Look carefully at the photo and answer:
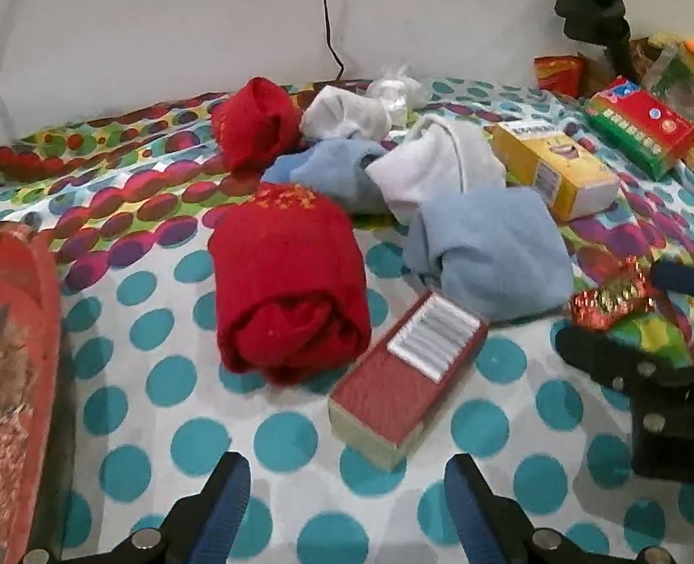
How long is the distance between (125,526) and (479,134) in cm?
25.3

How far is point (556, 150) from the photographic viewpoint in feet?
0.79

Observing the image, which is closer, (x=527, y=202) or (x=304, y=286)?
(x=304, y=286)

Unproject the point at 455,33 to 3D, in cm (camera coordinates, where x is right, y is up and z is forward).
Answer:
(11.5, 27.8, 36.9)

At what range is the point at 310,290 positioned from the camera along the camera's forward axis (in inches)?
5.02

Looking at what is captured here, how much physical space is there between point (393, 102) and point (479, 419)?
9.89 inches

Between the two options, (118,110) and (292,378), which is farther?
(118,110)

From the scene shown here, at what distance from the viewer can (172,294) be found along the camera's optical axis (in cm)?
19.1

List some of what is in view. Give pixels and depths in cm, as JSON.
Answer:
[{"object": "dark red box", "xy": [409, 371], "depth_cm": 12.8}, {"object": "rolled red sock", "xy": [287, 286], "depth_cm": 12.8}]

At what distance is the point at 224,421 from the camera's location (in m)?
0.14

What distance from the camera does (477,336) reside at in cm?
13.9

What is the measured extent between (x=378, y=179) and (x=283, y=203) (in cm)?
4.5

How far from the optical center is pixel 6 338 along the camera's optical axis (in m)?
0.17

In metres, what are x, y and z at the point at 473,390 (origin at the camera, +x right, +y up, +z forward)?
(0.052, -0.043, 0.154)

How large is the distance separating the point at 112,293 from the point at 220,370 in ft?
0.29

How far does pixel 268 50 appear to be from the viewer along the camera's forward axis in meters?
0.35

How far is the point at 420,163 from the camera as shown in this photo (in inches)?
6.86

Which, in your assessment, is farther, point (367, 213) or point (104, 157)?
point (104, 157)
